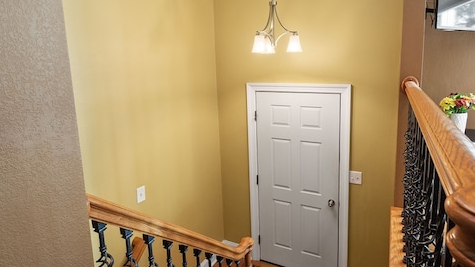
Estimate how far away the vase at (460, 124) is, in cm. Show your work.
Edges: (462, 112), (462, 133)
True size ~ 14.3 cm
Size in the image = 133 - 112 = 21 px
Focal length ~ 270 px
Depth = focal length * true size / size in the image = 270 * 14.3 / 21 = 183.9 cm
